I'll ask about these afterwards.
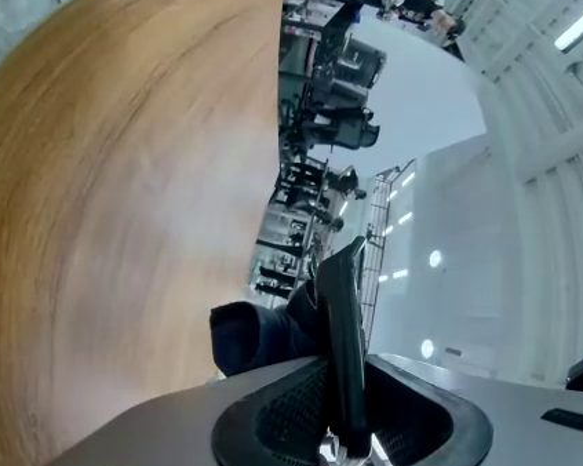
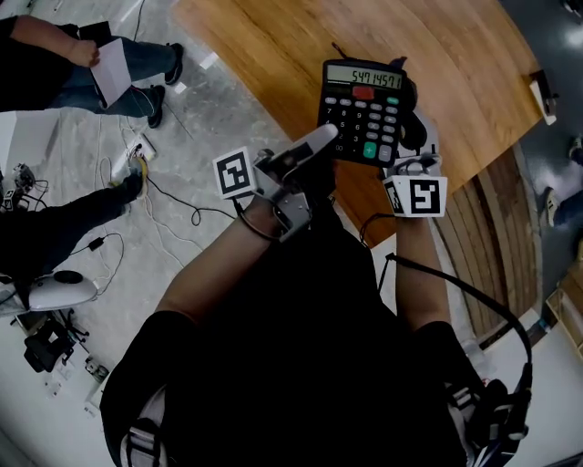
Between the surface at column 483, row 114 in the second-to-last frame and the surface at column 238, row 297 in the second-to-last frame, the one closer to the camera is the surface at column 238, row 297 in the second-to-last frame.
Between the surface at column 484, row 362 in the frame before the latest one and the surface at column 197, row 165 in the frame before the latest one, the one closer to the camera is the surface at column 197, row 165 in the frame before the latest one.
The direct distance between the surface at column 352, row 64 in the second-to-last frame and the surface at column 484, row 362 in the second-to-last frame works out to 5.8 m.
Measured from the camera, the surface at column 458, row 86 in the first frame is 2.1 m away.
